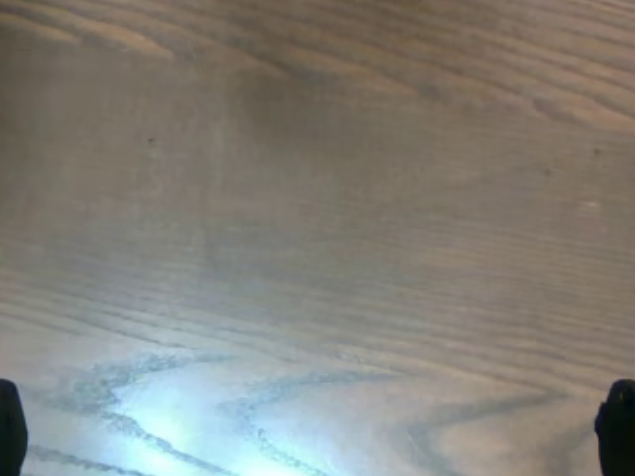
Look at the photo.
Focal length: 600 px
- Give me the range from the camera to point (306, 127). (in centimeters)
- ~38.5 centimeters
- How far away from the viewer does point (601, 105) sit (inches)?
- ~16.0 inches
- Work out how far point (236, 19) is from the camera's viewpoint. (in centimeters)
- ~38.2 centimeters
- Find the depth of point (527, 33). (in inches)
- ~15.8 inches
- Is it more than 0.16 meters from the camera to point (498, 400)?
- yes
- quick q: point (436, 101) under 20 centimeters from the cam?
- no
